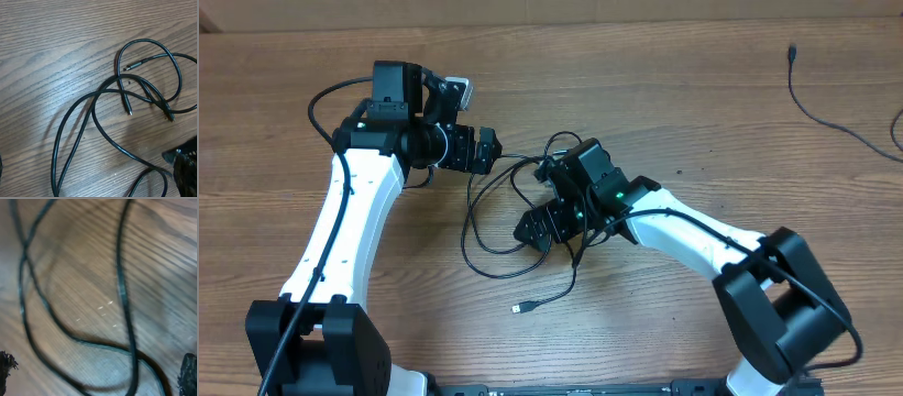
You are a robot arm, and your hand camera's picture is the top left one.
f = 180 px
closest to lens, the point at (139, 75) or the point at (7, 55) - The point at (7, 55).
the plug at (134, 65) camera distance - 29.1 cm.
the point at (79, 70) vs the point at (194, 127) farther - The point at (194, 127).
